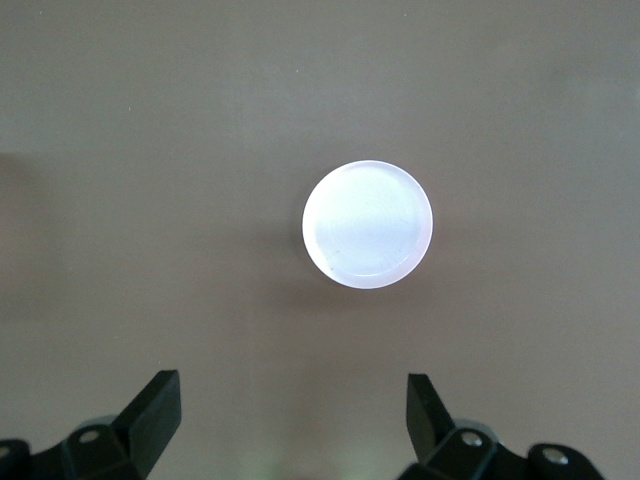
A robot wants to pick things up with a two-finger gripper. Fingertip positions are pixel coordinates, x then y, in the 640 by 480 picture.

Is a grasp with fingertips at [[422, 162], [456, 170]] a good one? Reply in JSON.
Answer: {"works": false, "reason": "misses"}

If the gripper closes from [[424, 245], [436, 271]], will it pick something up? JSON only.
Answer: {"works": false, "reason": "finger_hits_object"}

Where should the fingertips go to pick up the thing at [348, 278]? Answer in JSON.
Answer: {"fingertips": [[395, 233], [441, 233]]}

